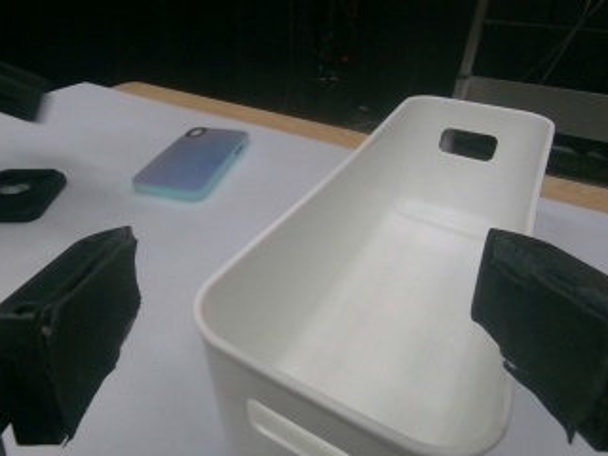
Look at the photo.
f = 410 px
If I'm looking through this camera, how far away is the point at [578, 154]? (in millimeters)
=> Maybe 1935 mm.
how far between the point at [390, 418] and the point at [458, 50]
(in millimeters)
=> Close to 1690 mm.
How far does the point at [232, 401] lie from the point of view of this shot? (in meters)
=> Looks like 0.145 m.
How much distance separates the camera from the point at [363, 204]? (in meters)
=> The point at [363, 204] sits about 0.284 m away.
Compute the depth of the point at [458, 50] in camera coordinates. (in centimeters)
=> Roughly 161.8 cm.
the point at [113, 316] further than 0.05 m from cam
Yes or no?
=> yes
